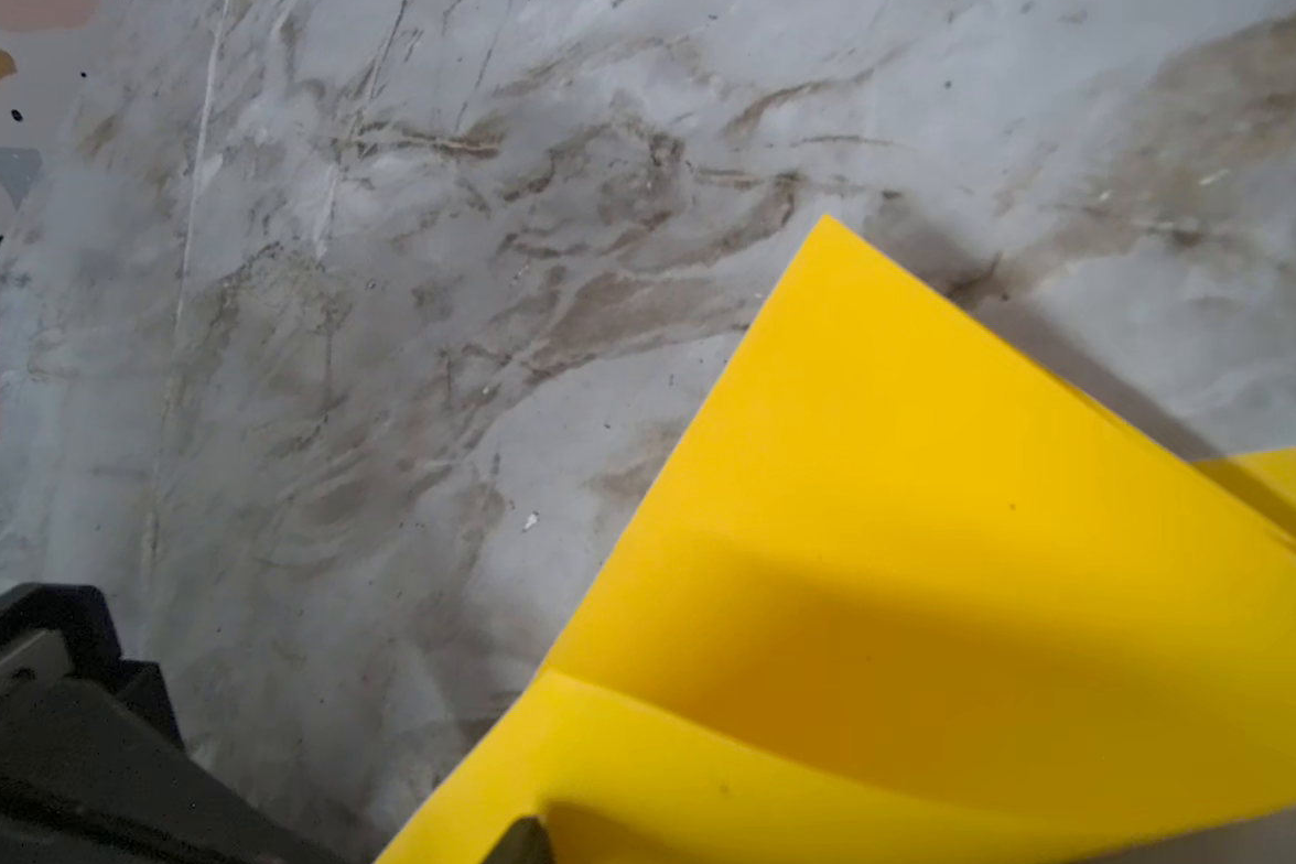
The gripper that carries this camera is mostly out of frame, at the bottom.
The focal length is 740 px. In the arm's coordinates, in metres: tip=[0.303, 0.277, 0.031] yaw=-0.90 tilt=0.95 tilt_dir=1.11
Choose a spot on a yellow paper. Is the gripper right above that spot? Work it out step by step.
Yellow paper: pixel (941, 648)
Going straight down, the gripper lands at: (747, 852)
Error right in the picture ~ 0.022 m
Error up in the picture ~ 0.023 m
Picture right, in the arm's axes = (cos(yaw), sin(yaw)) = (cos(-0.90), sin(-0.90)) = (0.622, -0.783)
Picture up, in the arm's axes = (-sin(yaw), cos(yaw)) = (0.783, 0.622)
Move = error right * picture right + error up * picture up = 0.022 * (0.622, -0.783) + 0.023 * (0.783, 0.622) = (0.032, -0.003) m
Target = tip + move = (0.303, 0.277) + (0.032, -0.003) = (0.335, 0.274) m
Distance to move = sqrt(0.032**2 + (-0.003)**2) = 0.032 m
Lined up (within 0.02 m)? 0.032 >= 0.02, so no
